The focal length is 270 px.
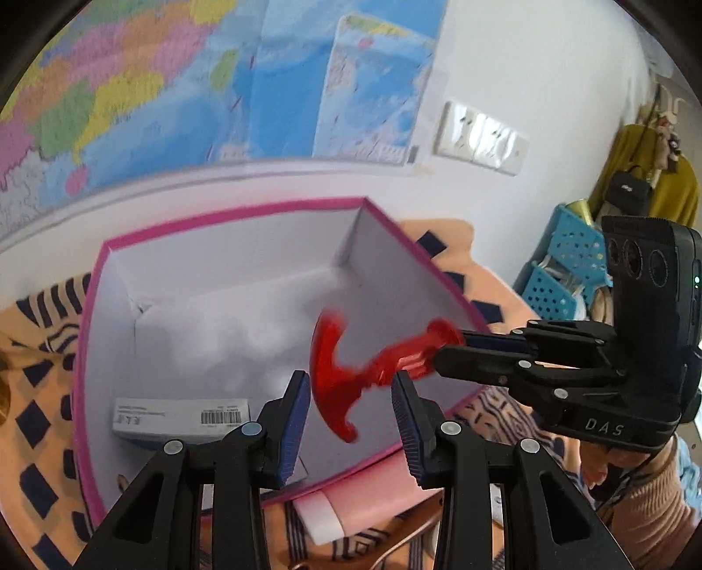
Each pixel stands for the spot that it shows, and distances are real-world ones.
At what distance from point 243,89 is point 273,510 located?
1.199 feet

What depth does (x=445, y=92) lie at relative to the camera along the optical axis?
0.257m

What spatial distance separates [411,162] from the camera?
32.6cm

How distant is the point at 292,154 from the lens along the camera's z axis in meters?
0.254

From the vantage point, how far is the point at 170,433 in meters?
0.129

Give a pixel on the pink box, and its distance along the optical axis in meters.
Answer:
(246, 210), 0.234 meters

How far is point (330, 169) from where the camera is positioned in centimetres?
28.9

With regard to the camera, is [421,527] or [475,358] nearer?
[475,358]

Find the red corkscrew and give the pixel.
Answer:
(351, 373)

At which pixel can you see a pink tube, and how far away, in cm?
(351, 504), 15.5 cm

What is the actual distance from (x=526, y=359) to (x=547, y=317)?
81.3cm

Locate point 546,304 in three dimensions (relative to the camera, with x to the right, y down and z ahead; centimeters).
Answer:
(62.8, -1.2, 70.7)

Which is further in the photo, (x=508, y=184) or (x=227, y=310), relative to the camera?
(x=508, y=184)

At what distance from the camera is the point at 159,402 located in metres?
0.139

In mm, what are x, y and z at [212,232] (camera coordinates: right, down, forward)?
(-135, -73, 229)

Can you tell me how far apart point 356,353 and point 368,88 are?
0.963 feet

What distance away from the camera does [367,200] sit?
0.286m

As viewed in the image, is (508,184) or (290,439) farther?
(508,184)

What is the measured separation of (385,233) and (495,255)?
0.467 meters

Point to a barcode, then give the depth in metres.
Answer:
(221, 416), 0.147 metres

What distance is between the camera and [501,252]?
0.613 m
